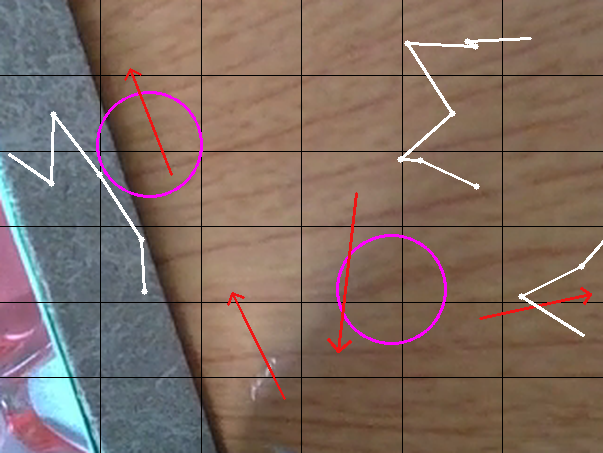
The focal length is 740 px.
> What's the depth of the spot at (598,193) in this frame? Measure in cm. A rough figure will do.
6 cm
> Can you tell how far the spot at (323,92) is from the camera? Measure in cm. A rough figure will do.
7 cm
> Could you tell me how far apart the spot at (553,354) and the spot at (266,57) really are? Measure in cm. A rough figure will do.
4 cm
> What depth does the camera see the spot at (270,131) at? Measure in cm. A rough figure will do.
8 cm
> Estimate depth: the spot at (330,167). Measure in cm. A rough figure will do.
7 cm
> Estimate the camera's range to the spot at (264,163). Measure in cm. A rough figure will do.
8 cm
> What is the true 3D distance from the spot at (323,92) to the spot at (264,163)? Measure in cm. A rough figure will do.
1 cm
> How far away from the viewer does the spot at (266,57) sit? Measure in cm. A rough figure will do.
7 cm
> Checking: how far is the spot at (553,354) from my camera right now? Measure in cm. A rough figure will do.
7 cm
